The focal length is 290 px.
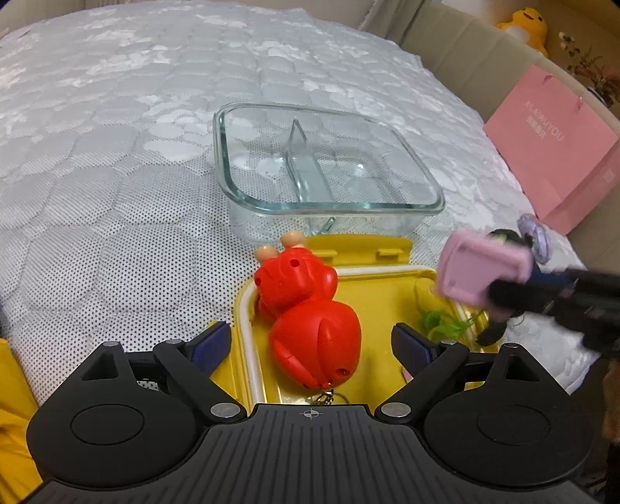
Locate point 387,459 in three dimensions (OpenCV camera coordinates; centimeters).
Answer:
(1.4, 3.8, 4.3)

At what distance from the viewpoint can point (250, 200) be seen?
17.2 centimetres

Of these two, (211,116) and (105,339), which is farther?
(211,116)

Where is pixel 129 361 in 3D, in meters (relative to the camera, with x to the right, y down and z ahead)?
(-0.059, 0.035, 0.077)

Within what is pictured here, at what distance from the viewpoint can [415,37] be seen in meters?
1.00

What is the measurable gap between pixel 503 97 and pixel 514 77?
0.289 feet

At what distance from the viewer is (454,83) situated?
83.8 centimetres

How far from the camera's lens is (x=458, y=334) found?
0.688ft

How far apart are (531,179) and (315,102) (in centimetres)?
47.9

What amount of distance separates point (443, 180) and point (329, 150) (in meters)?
0.18

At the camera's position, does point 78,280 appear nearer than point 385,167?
Yes

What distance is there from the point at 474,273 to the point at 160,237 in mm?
213

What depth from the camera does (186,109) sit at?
289mm

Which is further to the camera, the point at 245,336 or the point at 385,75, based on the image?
the point at 385,75

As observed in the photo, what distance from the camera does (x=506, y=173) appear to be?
1.668 ft

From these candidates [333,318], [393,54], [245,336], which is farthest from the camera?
[393,54]

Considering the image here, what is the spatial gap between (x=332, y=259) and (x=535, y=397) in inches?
7.02

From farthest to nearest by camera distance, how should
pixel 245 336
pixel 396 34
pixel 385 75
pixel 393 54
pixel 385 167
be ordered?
1. pixel 396 34
2. pixel 393 54
3. pixel 385 75
4. pixel 385 167
5. pixel 245 336

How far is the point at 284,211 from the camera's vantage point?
17.7 cm

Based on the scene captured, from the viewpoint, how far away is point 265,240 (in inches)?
8.71

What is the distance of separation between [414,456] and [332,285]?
0.11 m

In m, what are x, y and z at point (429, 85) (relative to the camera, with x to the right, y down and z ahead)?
(0.361, -0.517, 0.714)

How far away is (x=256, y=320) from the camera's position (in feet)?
0.58
